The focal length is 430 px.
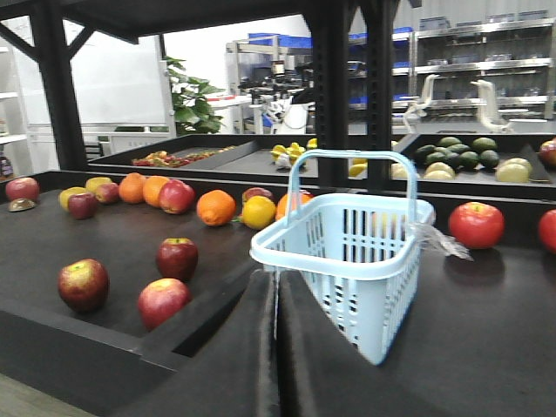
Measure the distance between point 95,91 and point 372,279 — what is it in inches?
91.40

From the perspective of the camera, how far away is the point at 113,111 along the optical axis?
233.6 centimetres

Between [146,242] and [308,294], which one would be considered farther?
[146,242]

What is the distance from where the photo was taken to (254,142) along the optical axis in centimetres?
207.1

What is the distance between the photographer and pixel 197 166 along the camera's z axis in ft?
5.527

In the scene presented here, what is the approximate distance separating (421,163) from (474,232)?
0.727 meters

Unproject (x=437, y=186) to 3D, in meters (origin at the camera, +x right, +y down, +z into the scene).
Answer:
(0.392, -0.054, 1.068)

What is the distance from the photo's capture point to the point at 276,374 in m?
0.112

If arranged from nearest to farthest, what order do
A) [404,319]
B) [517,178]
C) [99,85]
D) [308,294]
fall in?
[308,294], [404,319], [517,178], [99,85]

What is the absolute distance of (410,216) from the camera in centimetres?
56.4

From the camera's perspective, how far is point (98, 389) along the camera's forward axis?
54.6 centimetres

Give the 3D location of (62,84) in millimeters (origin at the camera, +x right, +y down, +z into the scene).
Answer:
(-771, -444, 1537)

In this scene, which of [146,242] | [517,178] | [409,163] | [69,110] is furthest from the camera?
[69,110]

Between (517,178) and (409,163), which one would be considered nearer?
(409,163)

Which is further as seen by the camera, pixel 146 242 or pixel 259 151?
pixel 259 151

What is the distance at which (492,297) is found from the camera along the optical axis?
2.237 feet

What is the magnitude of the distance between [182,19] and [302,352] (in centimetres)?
173.8

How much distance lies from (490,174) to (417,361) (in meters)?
0.979

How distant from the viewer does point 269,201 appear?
1030 millimetres

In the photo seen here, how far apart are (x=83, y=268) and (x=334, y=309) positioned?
16.56 inches

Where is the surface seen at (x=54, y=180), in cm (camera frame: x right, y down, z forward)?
(-82.7, -10.4, 160.1)

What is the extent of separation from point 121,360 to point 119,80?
2.043 meters

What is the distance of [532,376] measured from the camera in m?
0.509
